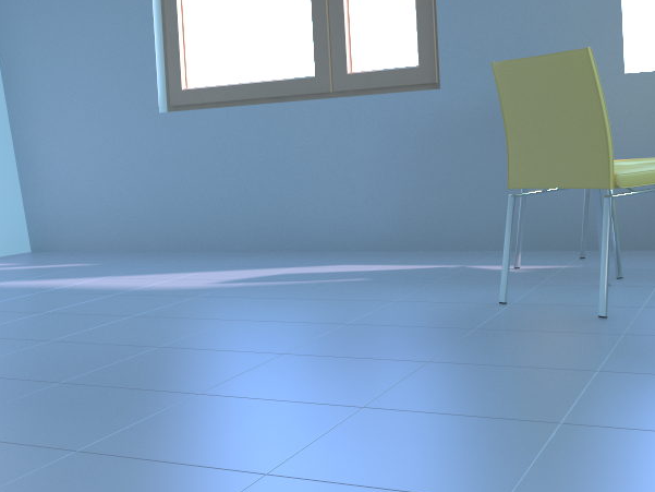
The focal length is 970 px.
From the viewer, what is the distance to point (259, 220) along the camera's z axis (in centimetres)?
469

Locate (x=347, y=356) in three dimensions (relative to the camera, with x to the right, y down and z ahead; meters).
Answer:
(0.04, 0.25, 2.25)

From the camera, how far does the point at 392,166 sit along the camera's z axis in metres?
4.39

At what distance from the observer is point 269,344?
2.42m

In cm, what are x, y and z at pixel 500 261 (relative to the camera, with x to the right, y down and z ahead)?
(68, 6, 388)

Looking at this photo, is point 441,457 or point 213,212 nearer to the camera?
point 441,457

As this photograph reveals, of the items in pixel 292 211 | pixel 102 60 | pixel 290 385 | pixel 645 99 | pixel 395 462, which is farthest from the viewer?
pixel 102 60

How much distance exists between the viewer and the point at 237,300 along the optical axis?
125 inches

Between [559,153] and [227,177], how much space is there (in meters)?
2.35

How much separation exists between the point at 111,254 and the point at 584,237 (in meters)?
2.36

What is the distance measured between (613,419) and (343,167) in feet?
9.55

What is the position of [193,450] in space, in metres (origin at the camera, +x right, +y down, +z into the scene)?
(-0.22, 0.33, 1.58)

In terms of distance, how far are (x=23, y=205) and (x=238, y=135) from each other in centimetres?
143

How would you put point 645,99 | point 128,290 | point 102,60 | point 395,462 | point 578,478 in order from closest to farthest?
point 578,478, point 395,462, point 128,290, point 645,99, point 102,60

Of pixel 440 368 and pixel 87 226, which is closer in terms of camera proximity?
pixel 440 368

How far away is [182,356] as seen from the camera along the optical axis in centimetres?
232

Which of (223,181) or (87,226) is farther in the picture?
(87,226)

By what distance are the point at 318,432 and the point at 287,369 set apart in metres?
0.49

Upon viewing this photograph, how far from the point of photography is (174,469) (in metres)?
1.49

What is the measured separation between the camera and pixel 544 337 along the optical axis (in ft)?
7.78

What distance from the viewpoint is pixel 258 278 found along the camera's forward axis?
3.69m

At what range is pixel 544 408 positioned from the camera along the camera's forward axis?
69.2 inches

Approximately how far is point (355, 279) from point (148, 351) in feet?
4.19
